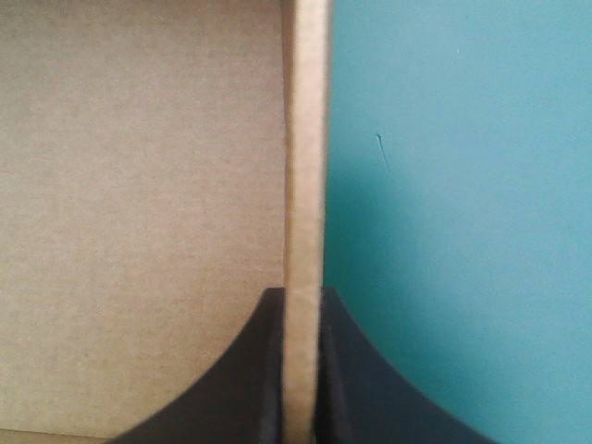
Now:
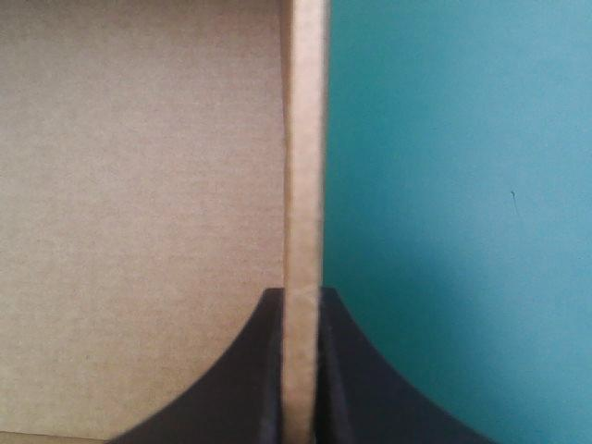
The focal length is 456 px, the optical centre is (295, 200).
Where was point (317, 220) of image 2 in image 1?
moved
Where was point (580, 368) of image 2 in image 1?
[455, 322]
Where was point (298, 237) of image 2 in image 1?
moved
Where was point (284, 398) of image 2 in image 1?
moved
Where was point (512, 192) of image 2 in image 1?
[377, 141]
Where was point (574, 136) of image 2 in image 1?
[434, 73]
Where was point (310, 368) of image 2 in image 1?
moved
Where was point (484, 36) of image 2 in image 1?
out of view
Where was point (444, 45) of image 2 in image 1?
out of view
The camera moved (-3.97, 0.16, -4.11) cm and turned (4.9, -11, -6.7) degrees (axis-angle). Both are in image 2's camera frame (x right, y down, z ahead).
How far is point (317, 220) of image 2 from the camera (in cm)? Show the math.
Match in image 1: it moved, so can't triangulate
Depth ≈ 8.0 cm
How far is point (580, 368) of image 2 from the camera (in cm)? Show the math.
Match in image 1: (455, 322)
Lens distortion: small
Corrected for the turn = (455, 322) rotated by (-4.9, 11, 6.7) degrees = (548, 404)
Parallax in y = 404 - 368 = 36 px
Pixels from centre = 404 - 200 = 204 px
Depth = (focal length · move down - pixels from centre · move ahead) / parallax = (456 · 0.16 - 204 · (-4.11)) / 36 = (72.96 - (-838.44)) / 36 = 911.4 / 36 = 25.3 cm
